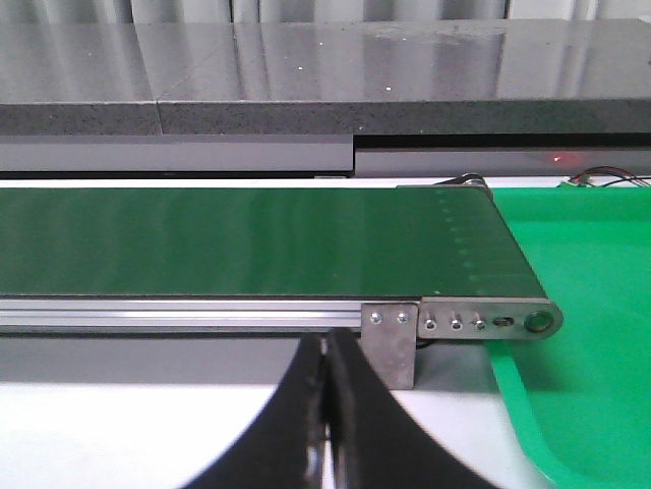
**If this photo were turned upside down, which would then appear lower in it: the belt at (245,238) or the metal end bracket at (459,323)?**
The belt.

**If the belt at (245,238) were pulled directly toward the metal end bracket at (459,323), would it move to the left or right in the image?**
Right.

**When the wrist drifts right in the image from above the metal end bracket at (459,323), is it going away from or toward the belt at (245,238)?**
Away from.

